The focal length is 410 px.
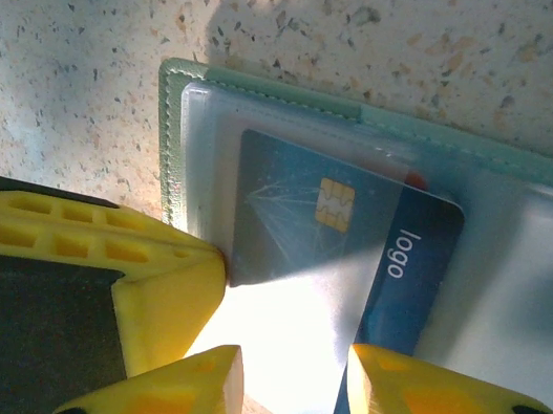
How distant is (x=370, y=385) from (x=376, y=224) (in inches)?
1.32

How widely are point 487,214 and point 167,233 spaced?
82mm

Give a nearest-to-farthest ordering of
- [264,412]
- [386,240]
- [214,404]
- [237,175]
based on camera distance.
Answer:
[214,404] < [386,240] < [237,175] < [264,412]

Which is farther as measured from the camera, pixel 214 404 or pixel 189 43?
pixel 189 43

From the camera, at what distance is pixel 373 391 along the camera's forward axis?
2.66 inches

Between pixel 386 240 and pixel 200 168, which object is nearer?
pixel 386 240

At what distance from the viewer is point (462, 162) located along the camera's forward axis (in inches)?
3.02

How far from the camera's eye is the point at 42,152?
18.2cm

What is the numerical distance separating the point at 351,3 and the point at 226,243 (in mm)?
71

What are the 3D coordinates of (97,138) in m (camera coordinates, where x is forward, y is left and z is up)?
(0.154, 0.066, 0.025)

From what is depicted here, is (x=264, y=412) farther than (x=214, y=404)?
Yes

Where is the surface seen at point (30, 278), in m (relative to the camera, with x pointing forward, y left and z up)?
(0.076, 0.045, -0.013)

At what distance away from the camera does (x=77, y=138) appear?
16.2 cm

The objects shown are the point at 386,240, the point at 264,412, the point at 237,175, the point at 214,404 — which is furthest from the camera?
the point at 264,412

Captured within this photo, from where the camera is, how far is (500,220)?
0.07 m

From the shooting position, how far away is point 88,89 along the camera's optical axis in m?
0.15

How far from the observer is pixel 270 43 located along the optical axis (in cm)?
9.8

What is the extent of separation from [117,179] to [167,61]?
55 mm

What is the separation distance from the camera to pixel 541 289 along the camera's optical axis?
74 mm

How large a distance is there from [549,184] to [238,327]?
0.10m

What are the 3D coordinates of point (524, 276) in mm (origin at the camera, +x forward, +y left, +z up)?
(75, -47, -13)

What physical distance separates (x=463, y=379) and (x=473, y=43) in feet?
0.20

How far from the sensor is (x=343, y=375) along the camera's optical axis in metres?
0.11
